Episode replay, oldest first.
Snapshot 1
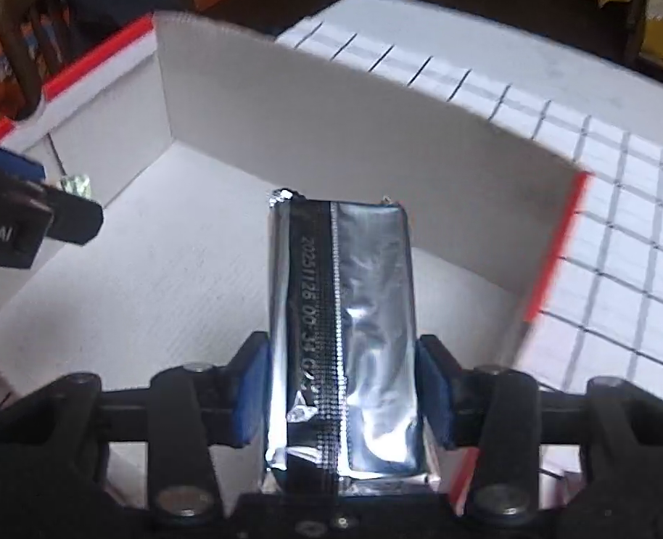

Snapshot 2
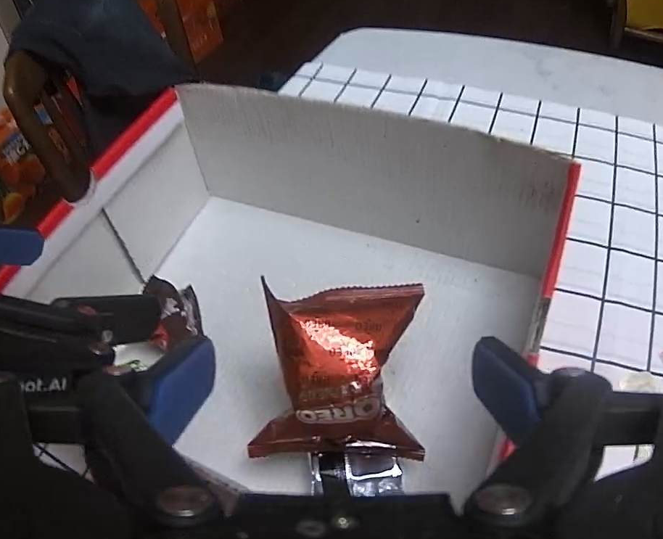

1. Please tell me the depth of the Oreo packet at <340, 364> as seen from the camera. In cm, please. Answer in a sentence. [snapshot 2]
That's 24.4 cm.
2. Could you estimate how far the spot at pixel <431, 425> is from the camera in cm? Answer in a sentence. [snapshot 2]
Its depth is about 29.9 cm.
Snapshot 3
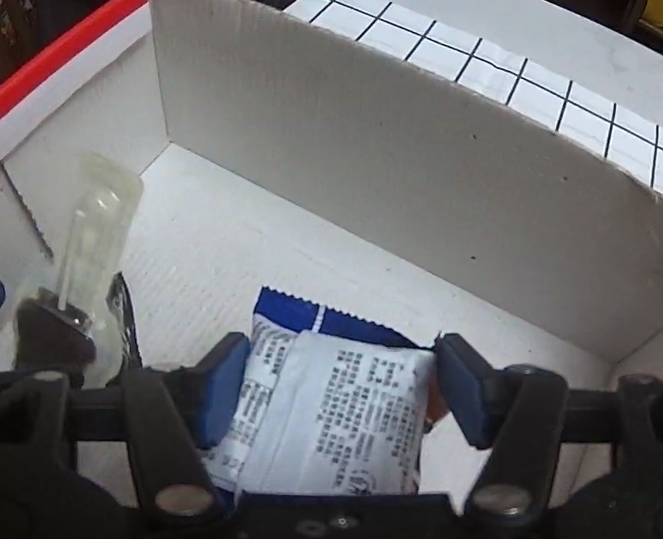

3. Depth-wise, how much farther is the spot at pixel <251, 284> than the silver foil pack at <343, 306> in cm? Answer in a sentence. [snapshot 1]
The spot at pixel <251, 284> sits 18.3 cm further back.
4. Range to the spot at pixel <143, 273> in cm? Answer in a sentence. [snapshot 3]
It's 25.6 cm away.
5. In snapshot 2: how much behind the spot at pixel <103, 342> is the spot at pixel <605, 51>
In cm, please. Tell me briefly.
by 156.7 cm
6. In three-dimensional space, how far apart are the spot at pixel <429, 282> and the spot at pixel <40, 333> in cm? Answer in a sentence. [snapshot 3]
It's about 17.9 cm.
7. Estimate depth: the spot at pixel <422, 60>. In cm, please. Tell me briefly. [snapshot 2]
Maybe 53.3 cm.
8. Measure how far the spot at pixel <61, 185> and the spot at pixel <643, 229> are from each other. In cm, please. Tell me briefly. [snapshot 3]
About 24.5 cm.
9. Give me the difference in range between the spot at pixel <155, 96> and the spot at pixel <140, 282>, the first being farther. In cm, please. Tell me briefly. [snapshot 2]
Something like 41.0 cm.
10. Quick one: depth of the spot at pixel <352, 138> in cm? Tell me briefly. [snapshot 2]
About 32.9 cm from the camera.
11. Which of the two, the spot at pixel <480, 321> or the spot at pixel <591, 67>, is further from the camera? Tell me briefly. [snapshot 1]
The spot at pixel <591, 67>.
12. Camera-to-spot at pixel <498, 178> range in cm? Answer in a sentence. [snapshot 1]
It's roughly 26.0 cm from the lens.
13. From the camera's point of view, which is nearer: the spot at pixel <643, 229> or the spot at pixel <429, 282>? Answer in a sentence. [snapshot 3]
I'd say the spot at pixel <643, 229>.
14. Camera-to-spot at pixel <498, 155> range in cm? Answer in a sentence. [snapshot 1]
I'd estimate 25.1 cm.
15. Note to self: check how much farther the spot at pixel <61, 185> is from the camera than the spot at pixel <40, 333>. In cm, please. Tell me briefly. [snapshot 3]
Something like 3.7 cm.
